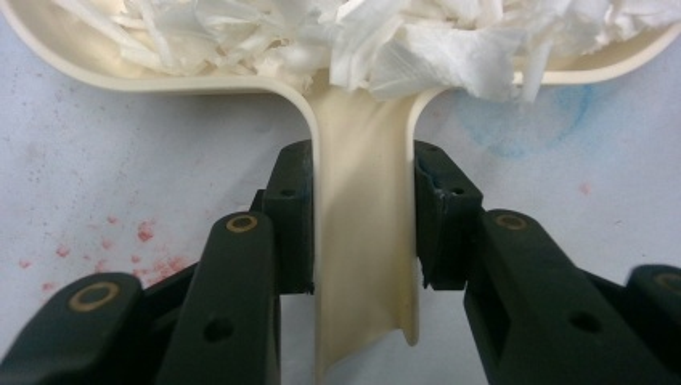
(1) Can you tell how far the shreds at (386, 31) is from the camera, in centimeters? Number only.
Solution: 8.2
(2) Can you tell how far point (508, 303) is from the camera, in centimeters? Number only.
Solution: 5.9
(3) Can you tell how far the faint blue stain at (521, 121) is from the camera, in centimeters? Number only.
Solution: 11.2
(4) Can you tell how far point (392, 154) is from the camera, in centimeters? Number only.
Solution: 9.9
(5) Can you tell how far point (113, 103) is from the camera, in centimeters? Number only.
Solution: 10.5
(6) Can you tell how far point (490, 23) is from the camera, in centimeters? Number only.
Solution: 8.7
